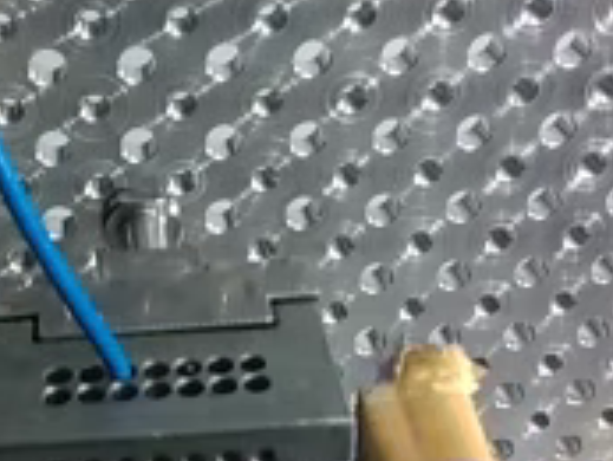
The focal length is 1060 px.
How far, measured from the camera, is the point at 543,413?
0.311 meters

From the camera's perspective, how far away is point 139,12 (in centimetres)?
23.0

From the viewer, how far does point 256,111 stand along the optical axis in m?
0.248

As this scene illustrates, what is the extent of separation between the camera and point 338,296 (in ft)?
0.910

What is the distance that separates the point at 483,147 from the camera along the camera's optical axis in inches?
10.34

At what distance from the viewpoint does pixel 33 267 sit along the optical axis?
25.8cm

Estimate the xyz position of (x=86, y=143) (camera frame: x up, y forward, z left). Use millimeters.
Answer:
(20, 244, 51)

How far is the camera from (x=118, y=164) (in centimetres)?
24.8

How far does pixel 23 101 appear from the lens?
9.26 inches

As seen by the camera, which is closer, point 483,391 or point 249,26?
point 249,26

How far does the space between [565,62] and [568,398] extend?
0.332 ft

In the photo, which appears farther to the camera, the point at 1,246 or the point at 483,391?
the point at 483,391

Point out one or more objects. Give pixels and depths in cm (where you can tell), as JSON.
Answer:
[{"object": "perforated table", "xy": [568, 44], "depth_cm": 25.5}, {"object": "dark grey connector", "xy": [161, 398]}, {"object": "small metal stud", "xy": [132, 214], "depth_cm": 24.7}]

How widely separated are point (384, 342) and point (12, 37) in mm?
126

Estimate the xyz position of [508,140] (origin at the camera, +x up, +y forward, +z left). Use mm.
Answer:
(22, 263, -48)

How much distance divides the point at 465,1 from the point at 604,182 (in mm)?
62

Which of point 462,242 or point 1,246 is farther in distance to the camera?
point 462,242
